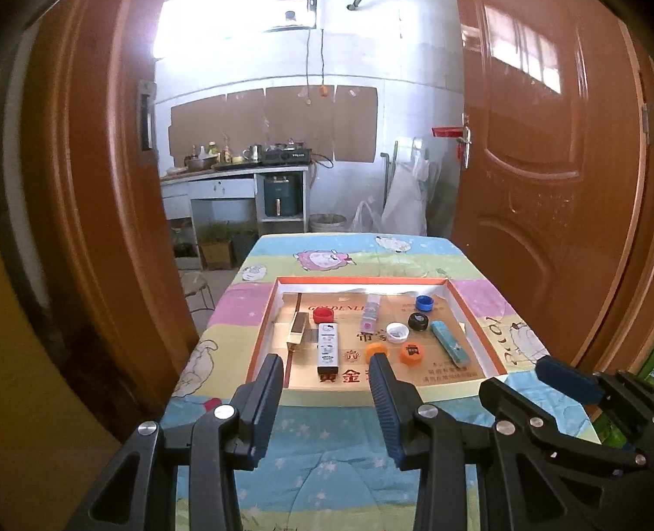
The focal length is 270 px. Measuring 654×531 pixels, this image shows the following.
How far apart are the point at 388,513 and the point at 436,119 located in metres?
2.436

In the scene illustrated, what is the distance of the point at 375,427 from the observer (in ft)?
0.748

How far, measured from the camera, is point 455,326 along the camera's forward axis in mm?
364

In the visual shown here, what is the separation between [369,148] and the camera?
2.013 meters

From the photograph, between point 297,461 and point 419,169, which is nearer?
point 297,461

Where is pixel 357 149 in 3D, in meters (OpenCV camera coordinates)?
(0.243, -0.952, 2.018)

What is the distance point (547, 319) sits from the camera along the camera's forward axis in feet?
1.767

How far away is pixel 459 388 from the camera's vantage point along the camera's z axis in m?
0.242

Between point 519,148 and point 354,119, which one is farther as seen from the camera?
point 354,119

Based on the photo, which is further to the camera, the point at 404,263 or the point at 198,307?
the point at 198,307

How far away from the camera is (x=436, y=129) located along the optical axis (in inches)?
61.06

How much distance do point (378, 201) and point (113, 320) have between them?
7.018 feet

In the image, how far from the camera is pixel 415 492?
0.160m

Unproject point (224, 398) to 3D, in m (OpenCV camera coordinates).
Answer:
(-0.115, 0.145, 0.254)

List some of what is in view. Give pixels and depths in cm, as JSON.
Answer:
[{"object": "tray", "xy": [357, 280], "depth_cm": 44.1}]

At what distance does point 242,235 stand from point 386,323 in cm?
170.4

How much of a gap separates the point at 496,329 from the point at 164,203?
81.32 inches

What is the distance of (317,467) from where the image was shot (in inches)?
7.50
